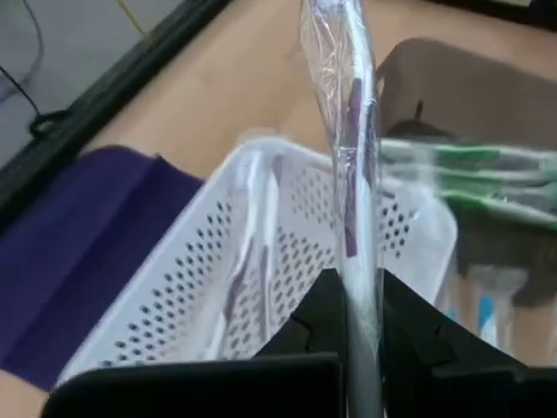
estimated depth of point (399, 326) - 7.1 centimeters
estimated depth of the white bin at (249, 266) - 24.3 centimeters
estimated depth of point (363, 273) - 9.0 centimeters
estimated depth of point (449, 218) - 20.8 centimeters
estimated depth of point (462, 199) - 27.3 centimeters
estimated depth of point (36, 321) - 30.3 centimeters
